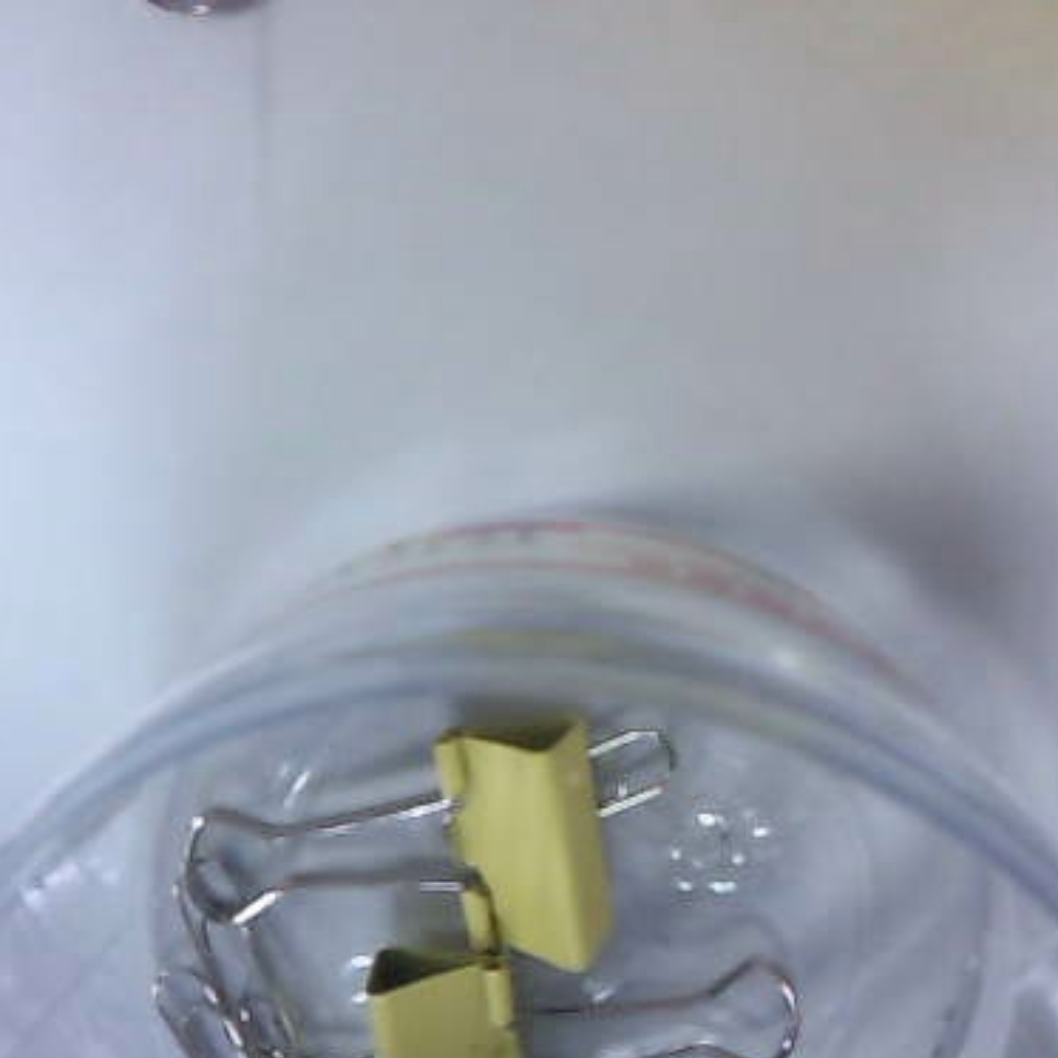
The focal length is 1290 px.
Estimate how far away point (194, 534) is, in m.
0.148
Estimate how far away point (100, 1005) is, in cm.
16.4
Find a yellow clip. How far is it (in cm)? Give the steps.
Position in the image: (520, 787)
Opposite edges: (510, 734), (538, 954)
Span in the image = sqrt((538 - 510)^2 + (954 - 734)^2) = 222 px
Actual span ≈ 2.5 cm
Distance = focal length * actual span / span in the image = 1290 * 2.5 / 222 = 14.5 cm
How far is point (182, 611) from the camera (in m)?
0.151
